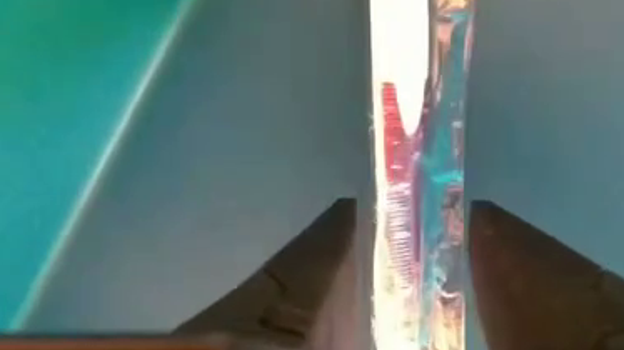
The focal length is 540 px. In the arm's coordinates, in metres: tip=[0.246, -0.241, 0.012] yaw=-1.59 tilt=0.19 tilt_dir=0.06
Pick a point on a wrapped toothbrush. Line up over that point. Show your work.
Wrapped toothbrush: at (409, 272)
Spot straight below the gripper: (418, 212)
Error right in the image ≈ -0.001 m
Error up in the image ≈ -0.013 m
Image right, in the arm's axes = (cos(yaw), sin(yaw)) = (cos(-1.59), sin(-1.59)) = (-0.019, -1.000)
Image up, in the arm's axes = (-sin(yaw), cos(yaw)) = (1.000, -0.019)
Move = error right * image right + error up * image up = -0.001 * (-0.019, -1.000) + (-0.013) * (1.000, -0.019) = (-0.013, 0.001) m
New position = tip + move = (0.246, -0.241) + (-0.013, 0.001) = (0.233, -0.240) m
Distance to move = sqrt((-0.013)^2 + 0.001^2) = 0.013 m
Lined up to begin with (within 0.02 m)? 0.013 < 0.02, so yes
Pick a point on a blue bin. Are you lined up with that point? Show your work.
Blue bin: at (137, 85)
Spot straight below the gripper: (418, 212)
Error right in the image ≈ -0.066 m
Error up in the image ≈ 0.026 m
Image right, in the arm's axes = (cos(yaw), sin(yaw)) = (cos(-1.59), sin(-1.59)) = (-0.019, -1.000)
Image up, in the arm's axes = (-sin(yaw), cos(yaw)) = (1.000, -0.019)
Move = error right * image right + error up * image up = -0.066 * (-0.019, -1.000) + 0.026 * (1.000, -0.019) = (0.027, 0.066) m
New position = tip + move = (0.246, -0.241) + (0.027, 0.066) = (0.273, -0.175) m
Distance to move = sqrt(0.027^2 + 0.066^2) = 0.071 m
Lined up (within 0.02 m)? 0.071 >= 0.02, so no
